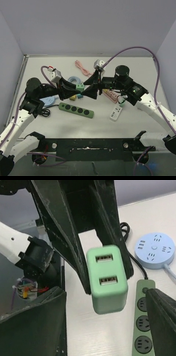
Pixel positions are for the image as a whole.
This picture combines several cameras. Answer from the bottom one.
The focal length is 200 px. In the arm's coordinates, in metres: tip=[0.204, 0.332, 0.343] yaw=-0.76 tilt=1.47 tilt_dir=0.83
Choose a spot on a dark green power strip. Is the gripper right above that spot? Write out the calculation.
Dark green power strip: pixel (143, 348)
Going straight down, the gripper lands at: (105, 290)
Error right in the image ≈ 0.010 m
Error up in the image ≈ 0.021 m (measured in the arm's xy plane; from this camera angle, the point appears below the landing spot)
Image right, in the arm's axes = (cos(yaw), sin(yaw)) = (cos(-0.76), sin(-0.76)) = (0.725, -0.689)
Image up, in the arm's axes = (-sin(yaw), cos(yaw)) = (0.689, 0.725)
Move = error right × image right + error up × image up = 0.010 × (0.725, -0.689) + 0.021 × (0.689, 0.725) = (0.022, 0.008) m
New position = tip + move = (0.204, 0.332) + (0.022, 0.008) = (0.226, 0.340) m
Length of the move = √(0.022² + 0.008²) = 0.023 m
Lined up (within 0.02 m)? 0.023 ≥ 0.02, so no
